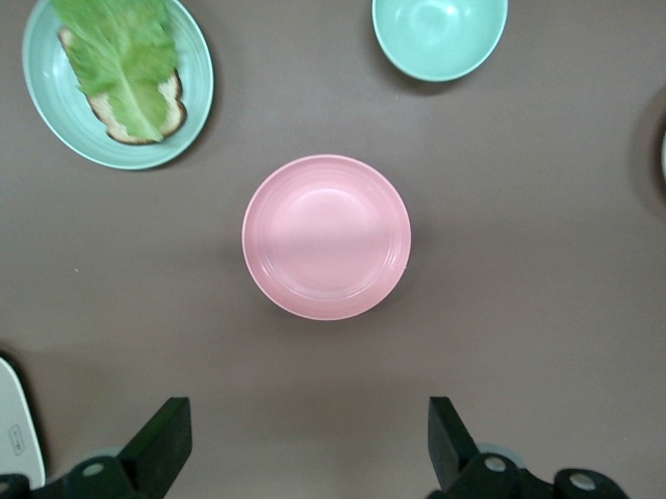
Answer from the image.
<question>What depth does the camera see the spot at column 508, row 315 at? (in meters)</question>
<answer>Looks like 0.521 meters.</answer>
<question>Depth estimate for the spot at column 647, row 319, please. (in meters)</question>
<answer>0.524 meters.</answer>
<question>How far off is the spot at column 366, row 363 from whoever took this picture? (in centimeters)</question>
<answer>Close to 53.3 centimeters.</answer>
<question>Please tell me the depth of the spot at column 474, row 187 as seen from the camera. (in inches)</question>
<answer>I'd say 19.1 inches.</answer>
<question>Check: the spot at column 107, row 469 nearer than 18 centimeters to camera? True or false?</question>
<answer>True</answer>
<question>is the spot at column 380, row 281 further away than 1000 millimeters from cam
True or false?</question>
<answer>False</answer>
